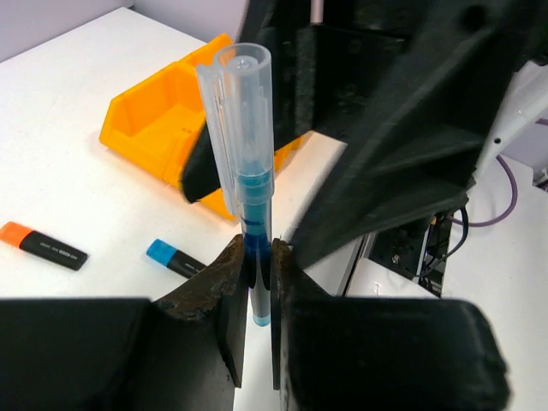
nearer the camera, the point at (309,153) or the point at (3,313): The point at (3,313).
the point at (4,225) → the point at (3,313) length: 48 cm.
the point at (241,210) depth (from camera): 10 cm.
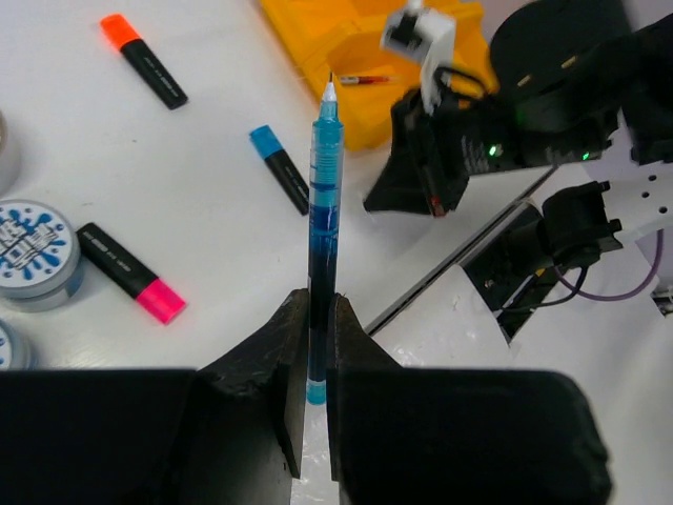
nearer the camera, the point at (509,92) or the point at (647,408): The point at (509,92).
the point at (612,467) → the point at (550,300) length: 23 cm.
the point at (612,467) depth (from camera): 54 cm.
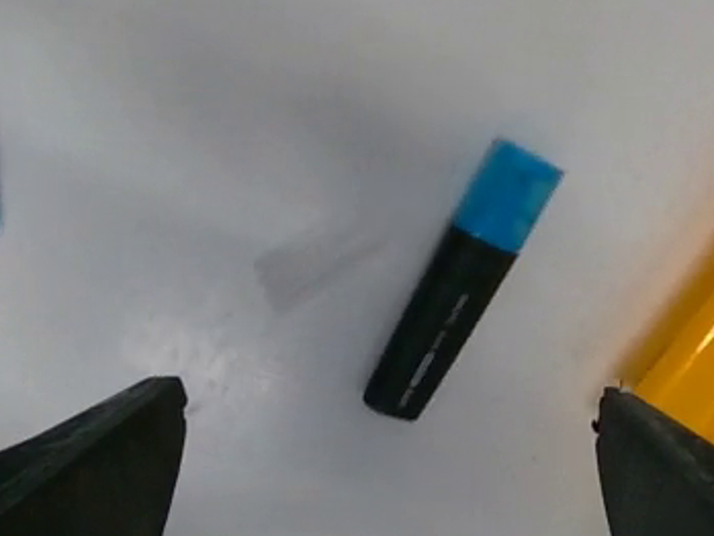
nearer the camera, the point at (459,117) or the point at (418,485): The point at (459,117).
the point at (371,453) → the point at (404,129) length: 12 cm.
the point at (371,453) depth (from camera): 30 cm.
